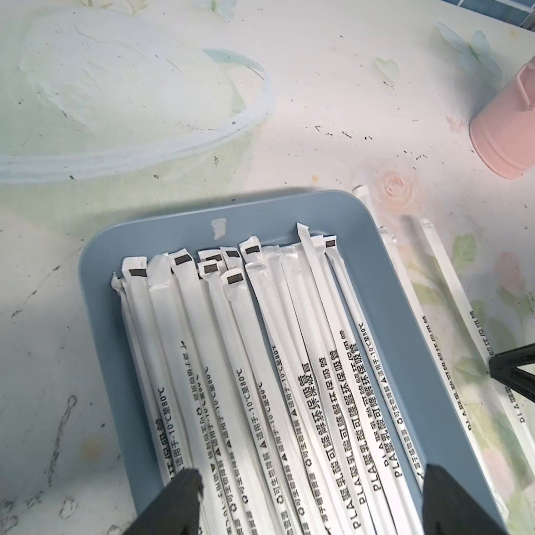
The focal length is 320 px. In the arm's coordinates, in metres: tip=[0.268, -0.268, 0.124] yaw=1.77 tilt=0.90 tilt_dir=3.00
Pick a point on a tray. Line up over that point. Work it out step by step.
Tray: at (98, 303)
Spot straight below the gripper: (243, 447)
Gap right in the picture: about -0.084 m
Gap up in the picture: about 0.069 m
Picture right, in the arm's axes = (cos(yaw), sin(yaw)) = (cos(1.77), sin(1.77)) = (-0.198, 0.980)
Picture up, in the arm's axes = (-sin(yaw), cos(yaw)) = (-0.980, -0.198)
Move = gap right * picture right + gap up * picture up = -0.084 * (-0.198, 0.980) + 0.069 * (-0.980, -0.198) = (-0.051, -0.096) m
Target = tip + move = (0.268, -0.268) + (-0.051, -0.096) = (0.217, -0.364) m
Distance to move = sqrt((-0.051)^2 + (-0.096)^2) = 0.109 m
Lined up already (within 0.02 m)? 0.109 >= 0.02, so no
